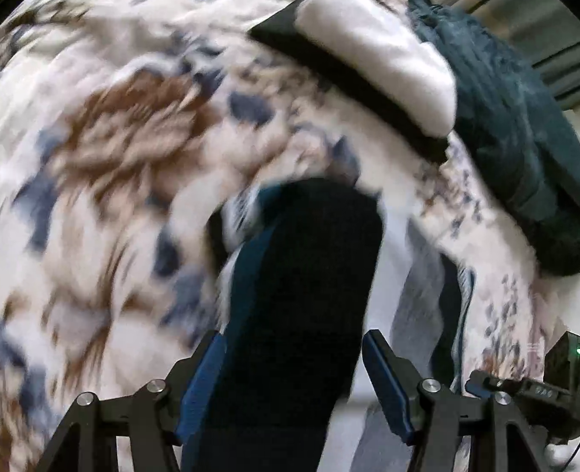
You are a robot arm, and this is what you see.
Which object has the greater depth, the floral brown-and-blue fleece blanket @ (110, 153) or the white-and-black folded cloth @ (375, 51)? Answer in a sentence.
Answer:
Checking the floral brown-and-blue fleece blanket @ (110, 153) against the white-and-black folded cloth @ (375, 51), the farther from the camera turns out to be the white-and-black folded cloth.
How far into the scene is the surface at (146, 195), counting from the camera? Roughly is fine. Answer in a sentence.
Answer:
The distance between the lens and the surface at (146, 195) is 7 inches.
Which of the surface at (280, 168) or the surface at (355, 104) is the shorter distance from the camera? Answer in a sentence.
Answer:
Comparing the surface at (280, 168) and the surface at (355, 104), the smaller distance from the camera belongs to the surface at (280, 168).
